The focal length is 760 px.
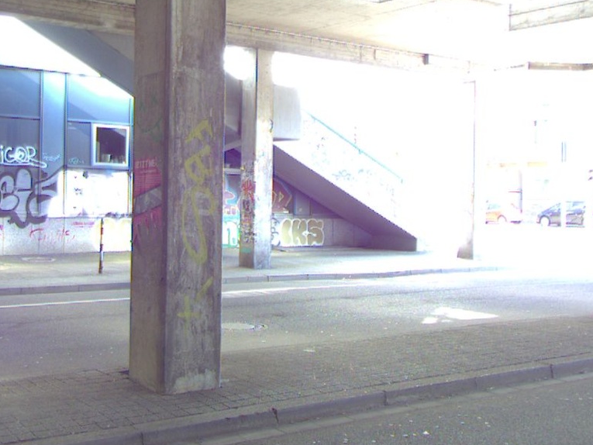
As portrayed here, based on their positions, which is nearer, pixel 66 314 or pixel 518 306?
pixel 66 314

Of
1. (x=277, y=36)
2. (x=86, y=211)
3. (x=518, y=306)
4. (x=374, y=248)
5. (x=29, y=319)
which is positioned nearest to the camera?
(x=29, y=319)

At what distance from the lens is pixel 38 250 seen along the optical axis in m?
16.3

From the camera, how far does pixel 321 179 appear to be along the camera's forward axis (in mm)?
20217

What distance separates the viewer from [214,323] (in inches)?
341

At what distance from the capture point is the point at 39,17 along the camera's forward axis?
1322 cm

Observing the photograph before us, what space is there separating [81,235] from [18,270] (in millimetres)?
4310

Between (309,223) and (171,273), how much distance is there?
1683cm

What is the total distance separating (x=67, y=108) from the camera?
55.6ft

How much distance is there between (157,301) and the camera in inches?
204

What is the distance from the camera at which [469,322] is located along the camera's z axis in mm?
8653

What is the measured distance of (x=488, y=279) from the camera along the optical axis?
14674 millimetres

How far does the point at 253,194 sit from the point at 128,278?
34.9 ft

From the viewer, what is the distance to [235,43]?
15943mm

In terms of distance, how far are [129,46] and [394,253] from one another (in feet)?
47.6

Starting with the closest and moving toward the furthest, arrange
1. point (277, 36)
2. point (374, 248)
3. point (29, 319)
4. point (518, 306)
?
point (29, 319) < point (518, 306) < point (277, 36) < point (374, 248)

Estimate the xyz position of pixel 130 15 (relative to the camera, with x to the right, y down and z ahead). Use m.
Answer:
(-1.20, -1.44, 5.37)

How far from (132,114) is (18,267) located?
8.91 metres

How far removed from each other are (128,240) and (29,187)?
1212cm

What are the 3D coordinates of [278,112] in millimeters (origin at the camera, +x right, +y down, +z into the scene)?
(-426, -2357, 17142)

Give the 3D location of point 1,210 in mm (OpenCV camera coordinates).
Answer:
(-6451, -232, 15916)

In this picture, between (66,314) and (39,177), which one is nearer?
(66,314)
